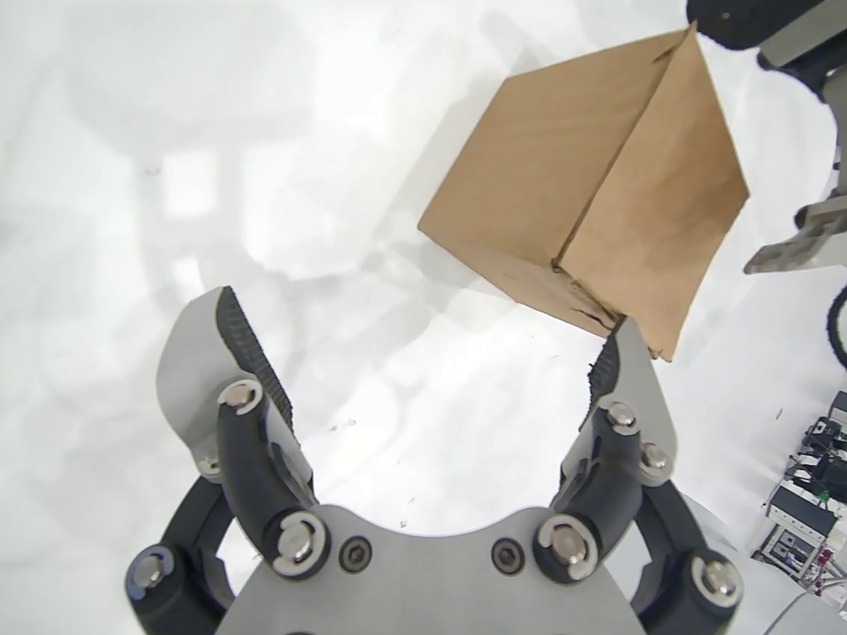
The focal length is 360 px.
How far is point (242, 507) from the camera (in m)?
0.061
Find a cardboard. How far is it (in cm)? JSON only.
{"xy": [594, 193], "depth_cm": 9.5}
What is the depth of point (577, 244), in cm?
9.6
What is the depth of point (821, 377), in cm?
384.9
